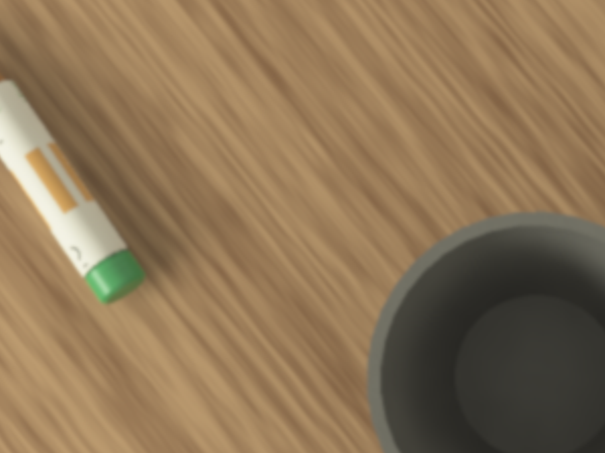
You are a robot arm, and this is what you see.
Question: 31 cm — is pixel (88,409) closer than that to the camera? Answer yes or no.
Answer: no

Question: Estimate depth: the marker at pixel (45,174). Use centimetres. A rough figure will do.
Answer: 43 cm

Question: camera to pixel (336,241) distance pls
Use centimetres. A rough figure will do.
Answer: 43 cm

